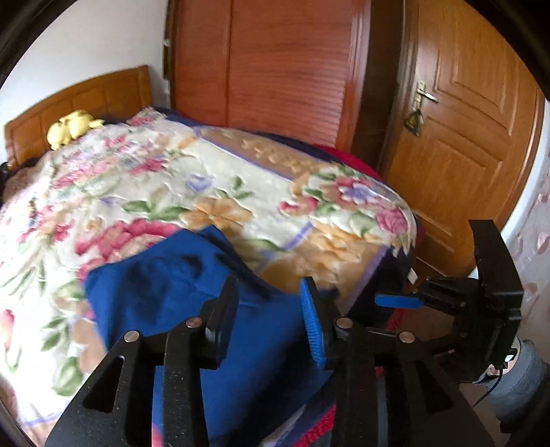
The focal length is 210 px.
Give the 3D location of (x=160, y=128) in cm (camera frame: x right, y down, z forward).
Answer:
(-59.1, -55.5, 93.7)

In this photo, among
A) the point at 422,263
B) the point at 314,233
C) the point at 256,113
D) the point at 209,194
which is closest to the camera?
the point at 314,233

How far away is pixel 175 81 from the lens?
1.16 meters

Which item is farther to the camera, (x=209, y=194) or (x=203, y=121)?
(x=203, y=121)

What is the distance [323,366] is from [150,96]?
2.01 m

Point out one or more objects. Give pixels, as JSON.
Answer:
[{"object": "wooden door", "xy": [464, 155]}]

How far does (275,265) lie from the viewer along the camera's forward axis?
357mm

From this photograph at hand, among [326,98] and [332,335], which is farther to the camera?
[326,98]

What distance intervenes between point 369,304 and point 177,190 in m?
0.52

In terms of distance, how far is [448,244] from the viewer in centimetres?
96.3

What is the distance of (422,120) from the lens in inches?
30.19

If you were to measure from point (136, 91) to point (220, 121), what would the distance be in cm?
99.3

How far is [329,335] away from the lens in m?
0.07

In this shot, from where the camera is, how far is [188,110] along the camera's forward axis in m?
1.21

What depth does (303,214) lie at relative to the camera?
0.46m

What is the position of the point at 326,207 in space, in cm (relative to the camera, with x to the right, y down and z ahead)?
(12.7, -5.4, 46.7)

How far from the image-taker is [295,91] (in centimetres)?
68.6

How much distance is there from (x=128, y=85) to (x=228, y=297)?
195.4 centimetres
